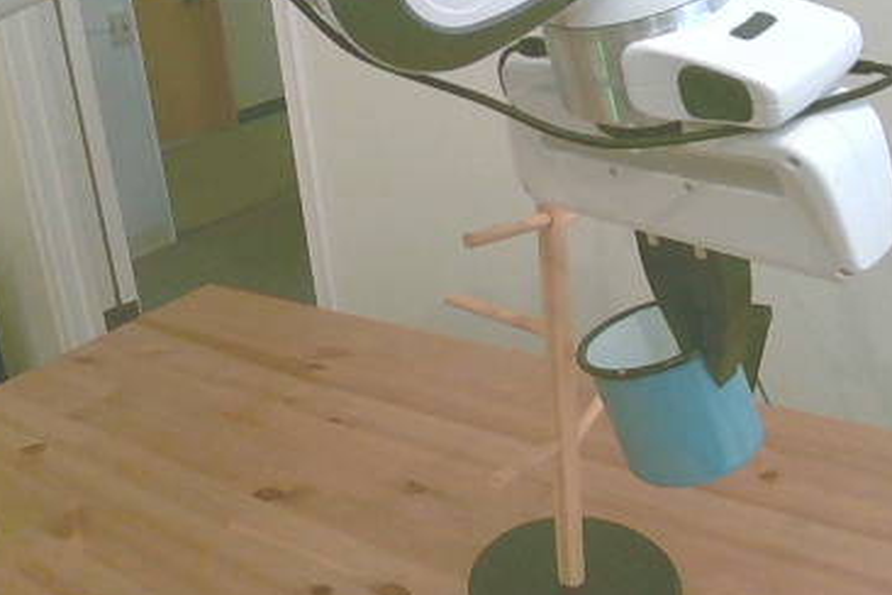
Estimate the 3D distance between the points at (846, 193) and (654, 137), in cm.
8.3
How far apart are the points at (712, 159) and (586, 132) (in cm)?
7.3
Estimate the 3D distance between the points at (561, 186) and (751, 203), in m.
0.117
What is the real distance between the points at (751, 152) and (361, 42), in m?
0.171
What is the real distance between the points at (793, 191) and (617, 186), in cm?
9.7
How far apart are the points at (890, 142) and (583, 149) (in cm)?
14.1
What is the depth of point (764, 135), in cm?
37.7
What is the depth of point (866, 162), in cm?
37.5
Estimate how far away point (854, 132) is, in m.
0.373
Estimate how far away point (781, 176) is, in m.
0.395
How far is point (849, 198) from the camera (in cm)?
37.1
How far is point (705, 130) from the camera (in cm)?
39.7
